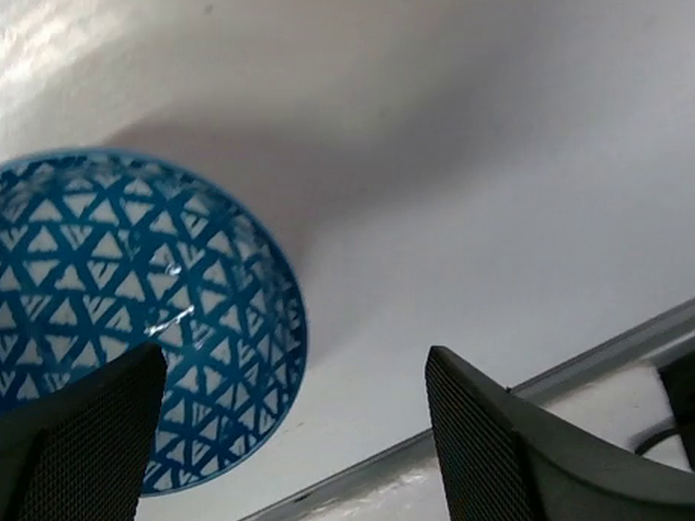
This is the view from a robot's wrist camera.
**How far does the TCP still need to travel forward to reach the level of the blue bowl at (x=100, y=314)? A rough figure will do. Reply in plain English.**
5 cm.

**How far do I shift left or right to line up with the blue bowl at (x=100, y=314)? A rough figure will do. Reply in plain English.**
Just about 8 cm to the left.

